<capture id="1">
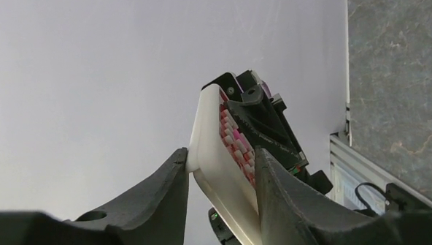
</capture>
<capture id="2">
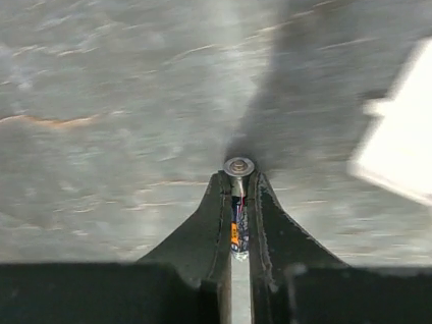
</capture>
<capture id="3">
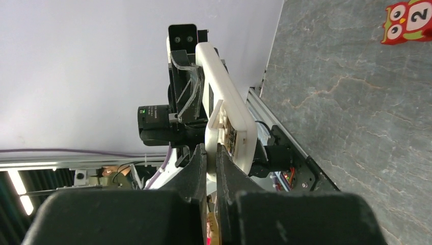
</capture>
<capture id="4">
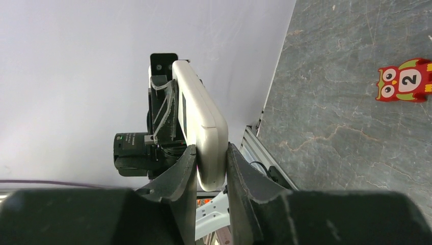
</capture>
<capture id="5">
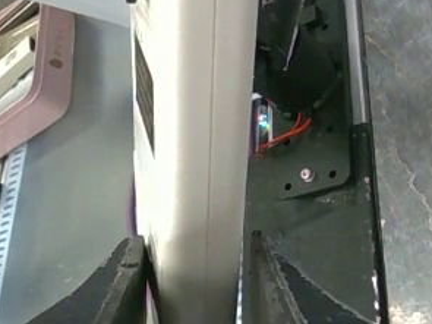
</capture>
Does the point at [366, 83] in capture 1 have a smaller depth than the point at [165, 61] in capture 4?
No
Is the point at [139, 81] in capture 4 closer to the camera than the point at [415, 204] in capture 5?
No
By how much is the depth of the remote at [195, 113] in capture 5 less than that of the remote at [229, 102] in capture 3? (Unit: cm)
4.2
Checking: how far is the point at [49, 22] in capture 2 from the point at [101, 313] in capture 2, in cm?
13.3
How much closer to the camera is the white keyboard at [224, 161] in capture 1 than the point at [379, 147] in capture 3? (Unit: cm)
18.6
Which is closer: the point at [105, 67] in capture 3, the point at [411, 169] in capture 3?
point at [411, 169] in capture 3
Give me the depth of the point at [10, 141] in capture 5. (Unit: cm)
80.9
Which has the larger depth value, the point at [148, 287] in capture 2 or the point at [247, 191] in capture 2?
point at [247, 191] in capture 2
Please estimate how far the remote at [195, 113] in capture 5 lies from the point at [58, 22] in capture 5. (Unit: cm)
75.3
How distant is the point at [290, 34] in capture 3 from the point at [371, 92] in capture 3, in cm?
26.9
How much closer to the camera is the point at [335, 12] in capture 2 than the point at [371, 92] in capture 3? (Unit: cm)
21.6
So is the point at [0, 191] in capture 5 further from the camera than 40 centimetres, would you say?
Yes
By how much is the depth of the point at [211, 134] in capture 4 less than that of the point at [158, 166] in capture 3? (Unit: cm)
70.8
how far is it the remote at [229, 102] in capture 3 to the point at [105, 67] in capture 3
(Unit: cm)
59.9
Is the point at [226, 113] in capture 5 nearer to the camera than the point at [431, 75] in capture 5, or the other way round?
point at [226, 113] in capture 5
